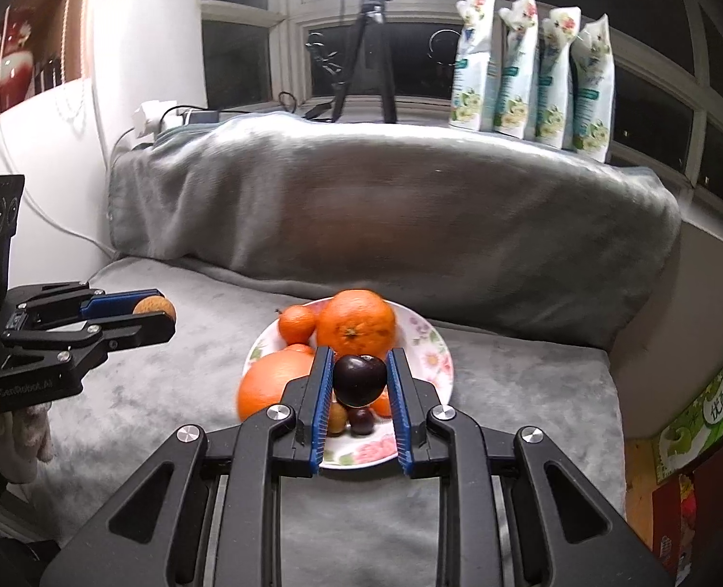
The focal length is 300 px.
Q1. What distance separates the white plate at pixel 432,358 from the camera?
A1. Its depth is about 25.5 centimetres.

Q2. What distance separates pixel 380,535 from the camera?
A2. Its depth is about 15.4 centimetres.

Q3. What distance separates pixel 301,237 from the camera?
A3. Its depth is about 30.9 centimetres.

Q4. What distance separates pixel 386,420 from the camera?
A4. Its depth is about 22.8 centimetres.

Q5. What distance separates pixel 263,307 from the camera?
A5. Its depth is about 34.4 centimetres.

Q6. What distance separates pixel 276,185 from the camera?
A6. Its depth is about 27.4 centimetres.

